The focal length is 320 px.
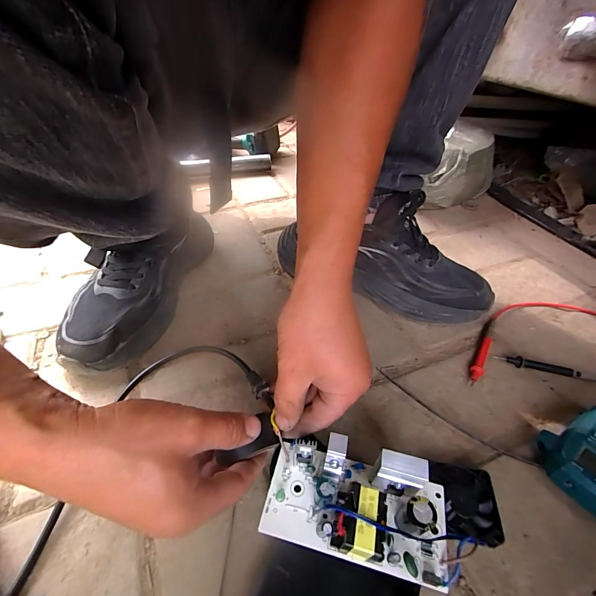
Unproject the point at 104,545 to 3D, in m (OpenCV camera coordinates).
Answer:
(-0.141, 0.180, 0.235)

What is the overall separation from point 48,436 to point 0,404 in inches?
1.10

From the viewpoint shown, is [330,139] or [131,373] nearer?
[330,139]

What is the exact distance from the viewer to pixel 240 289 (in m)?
0.441

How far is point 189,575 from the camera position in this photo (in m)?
0.224

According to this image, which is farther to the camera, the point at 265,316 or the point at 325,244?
the point at 265,316

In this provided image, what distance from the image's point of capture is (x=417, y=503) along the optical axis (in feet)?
0.658

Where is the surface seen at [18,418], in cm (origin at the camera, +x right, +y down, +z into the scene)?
(-13.7, 5.9, 15.8)

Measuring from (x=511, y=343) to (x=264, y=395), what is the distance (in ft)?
0.985

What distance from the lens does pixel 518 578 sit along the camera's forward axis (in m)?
0.221

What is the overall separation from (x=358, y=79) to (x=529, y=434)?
1.098 feet

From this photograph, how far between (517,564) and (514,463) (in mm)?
72

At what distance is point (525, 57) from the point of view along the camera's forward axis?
421mm

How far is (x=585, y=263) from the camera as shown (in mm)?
498

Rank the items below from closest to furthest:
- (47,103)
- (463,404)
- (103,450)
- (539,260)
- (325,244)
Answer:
(47,103) < (103,450) < (325,244) < (463,404) < (539,260)

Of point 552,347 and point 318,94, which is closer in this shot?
point 318,94

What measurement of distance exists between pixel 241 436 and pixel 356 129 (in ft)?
0.734

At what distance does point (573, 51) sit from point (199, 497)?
530 mm

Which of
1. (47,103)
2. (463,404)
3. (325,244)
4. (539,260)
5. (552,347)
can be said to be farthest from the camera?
(539,260)

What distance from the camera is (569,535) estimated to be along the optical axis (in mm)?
241

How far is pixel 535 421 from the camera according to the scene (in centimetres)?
31.1

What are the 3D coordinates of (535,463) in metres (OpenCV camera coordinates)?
(0.200, 0.139, 0.273)

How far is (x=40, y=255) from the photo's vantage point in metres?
0.483
